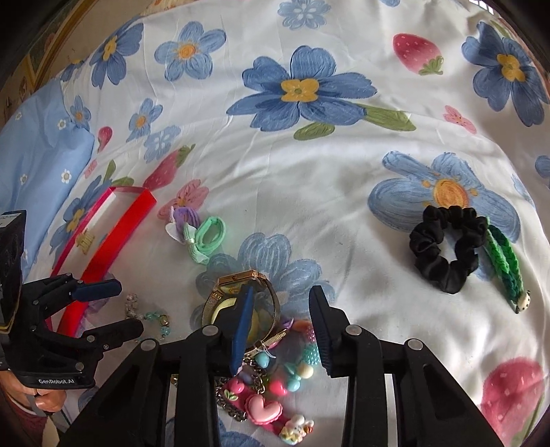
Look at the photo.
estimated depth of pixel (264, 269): 0.159 m
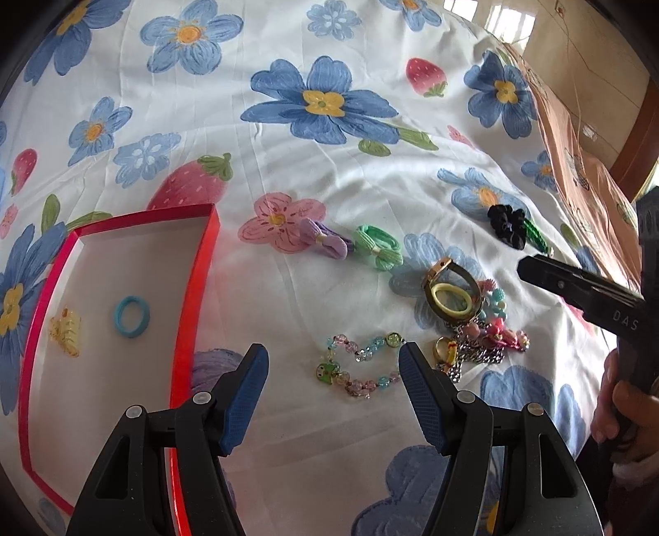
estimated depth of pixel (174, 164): 0.281 m
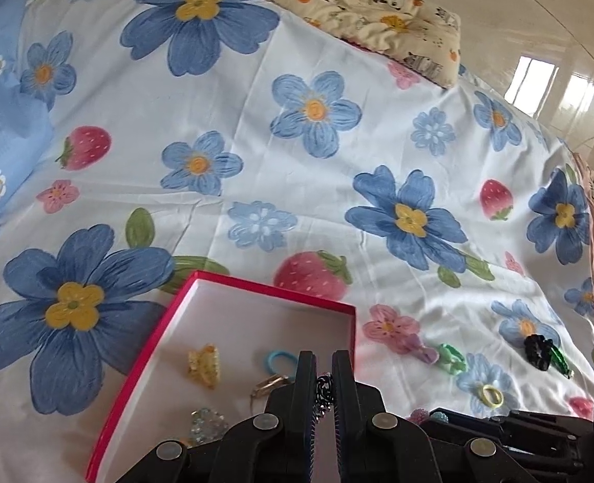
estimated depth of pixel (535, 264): 0.706 m
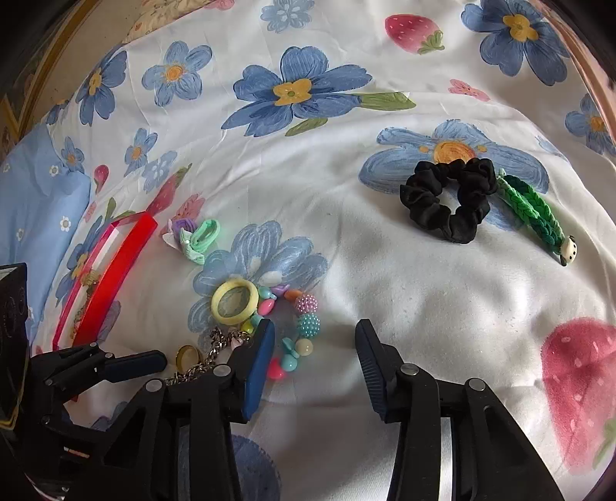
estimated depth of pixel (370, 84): 0.287 m
